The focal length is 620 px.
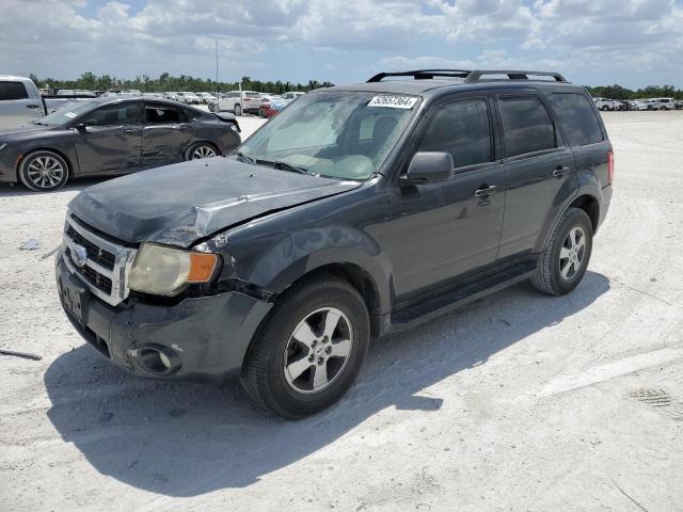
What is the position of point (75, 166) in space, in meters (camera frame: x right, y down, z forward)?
(-4.25, -1.42, 9.88)

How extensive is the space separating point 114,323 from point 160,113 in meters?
8.34

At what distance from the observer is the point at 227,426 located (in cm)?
347

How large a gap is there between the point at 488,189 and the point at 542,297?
1.61 metres

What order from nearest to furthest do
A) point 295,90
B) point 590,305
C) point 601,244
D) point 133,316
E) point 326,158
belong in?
point 133,316 → point 326,158 → point 590,305 → point 601,244 → point 295,90

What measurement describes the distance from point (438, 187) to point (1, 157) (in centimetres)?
788

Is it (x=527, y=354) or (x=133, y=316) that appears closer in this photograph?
(x=133, y=316)

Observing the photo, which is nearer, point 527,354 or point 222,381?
point 222,381

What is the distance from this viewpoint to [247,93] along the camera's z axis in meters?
40.3

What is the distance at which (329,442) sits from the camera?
3.31m

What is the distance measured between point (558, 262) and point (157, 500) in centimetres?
379

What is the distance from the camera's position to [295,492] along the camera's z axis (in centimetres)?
290

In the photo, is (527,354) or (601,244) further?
(601,244)

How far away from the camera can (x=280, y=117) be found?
16.0ft

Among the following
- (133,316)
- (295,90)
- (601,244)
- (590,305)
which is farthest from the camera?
(295,90)

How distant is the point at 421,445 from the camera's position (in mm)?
3281

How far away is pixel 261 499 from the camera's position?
2.84 m

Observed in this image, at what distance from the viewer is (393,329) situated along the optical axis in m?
3.87

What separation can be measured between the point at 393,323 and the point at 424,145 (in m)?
1.16

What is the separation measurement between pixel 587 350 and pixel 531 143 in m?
1.65

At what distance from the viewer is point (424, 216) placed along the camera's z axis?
393cm

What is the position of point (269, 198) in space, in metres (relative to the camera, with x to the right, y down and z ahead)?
(-0.40, -0.31, 3.40)

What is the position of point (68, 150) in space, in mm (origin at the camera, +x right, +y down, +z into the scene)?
(-4300, -1658, 9758)
